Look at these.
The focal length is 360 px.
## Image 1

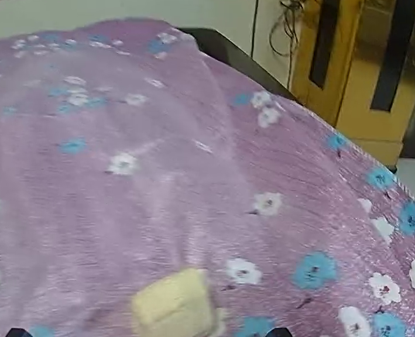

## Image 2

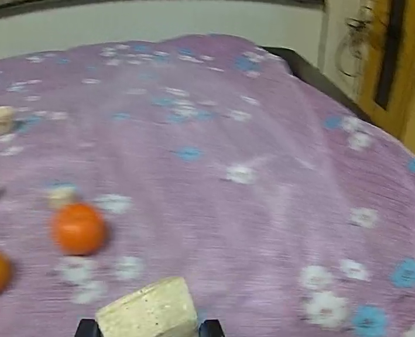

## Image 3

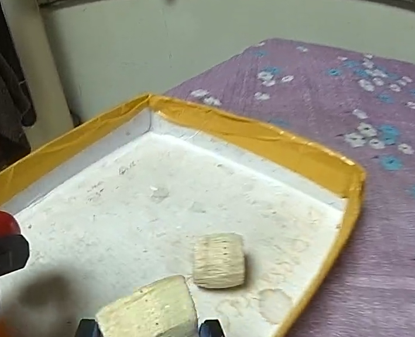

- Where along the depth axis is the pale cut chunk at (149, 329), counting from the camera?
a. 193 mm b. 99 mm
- b
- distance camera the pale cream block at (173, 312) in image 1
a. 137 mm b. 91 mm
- a
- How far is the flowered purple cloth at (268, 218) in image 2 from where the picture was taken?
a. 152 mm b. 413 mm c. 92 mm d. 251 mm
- d
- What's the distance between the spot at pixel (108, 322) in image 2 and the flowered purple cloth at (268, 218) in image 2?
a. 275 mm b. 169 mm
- b
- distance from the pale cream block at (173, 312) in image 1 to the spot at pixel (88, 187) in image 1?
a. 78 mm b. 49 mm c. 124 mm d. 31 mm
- c
